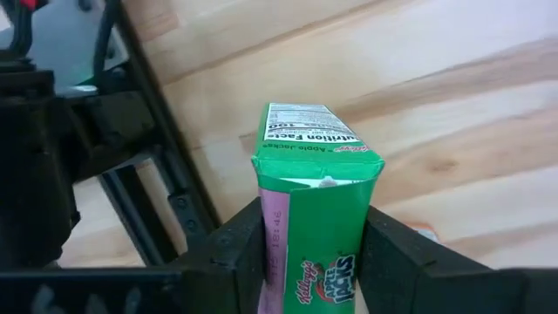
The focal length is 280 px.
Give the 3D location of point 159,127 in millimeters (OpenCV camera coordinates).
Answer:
(-86, -22, 198)

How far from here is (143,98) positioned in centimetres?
19.1

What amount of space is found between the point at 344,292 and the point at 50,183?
4.70 inches

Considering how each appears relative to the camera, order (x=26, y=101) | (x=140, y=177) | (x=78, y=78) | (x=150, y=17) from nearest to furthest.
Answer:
(x=26, y=101)
(x=78, y=78)
(x=150, y=17)
(x=140, y=177)

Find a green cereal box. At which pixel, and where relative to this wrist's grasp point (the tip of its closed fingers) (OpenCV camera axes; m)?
[316, 205], offset (-0.001, -0.006, -0.031)

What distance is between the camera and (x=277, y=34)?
0.192 m

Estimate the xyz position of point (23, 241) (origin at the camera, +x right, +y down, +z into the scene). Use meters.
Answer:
(-0.096, 0.030, 0.104)

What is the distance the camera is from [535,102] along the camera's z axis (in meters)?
0.188

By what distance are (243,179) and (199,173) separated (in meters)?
0.037

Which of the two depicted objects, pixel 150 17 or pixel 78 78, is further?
pixel 150 17

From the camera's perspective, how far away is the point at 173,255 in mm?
236

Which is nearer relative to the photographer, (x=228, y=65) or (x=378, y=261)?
(x=378, y=261)

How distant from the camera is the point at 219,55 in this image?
201 mm

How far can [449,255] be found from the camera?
0.063 metres

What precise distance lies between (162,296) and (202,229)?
189 mm

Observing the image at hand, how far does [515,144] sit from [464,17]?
96 millimetres

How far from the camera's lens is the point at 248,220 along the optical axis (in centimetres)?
8.3

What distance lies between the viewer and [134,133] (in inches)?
6.96
